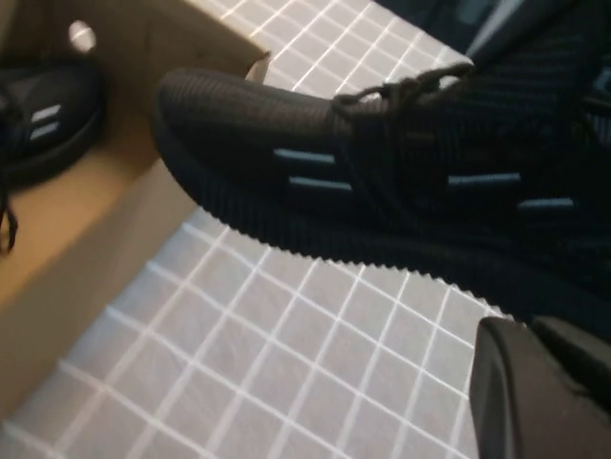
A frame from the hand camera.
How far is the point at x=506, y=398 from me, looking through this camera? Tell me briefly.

The z-distance from the camera to the point at x=506, y=398 is 0.095 meters.

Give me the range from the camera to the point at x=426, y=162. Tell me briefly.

The camera is separated from the point at x=426, y=162 by 0.219 meters.

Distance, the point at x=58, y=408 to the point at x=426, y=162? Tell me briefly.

The distance from the point at x=58, y=408 to the point at x=426, y=162 is 0.282 meters.

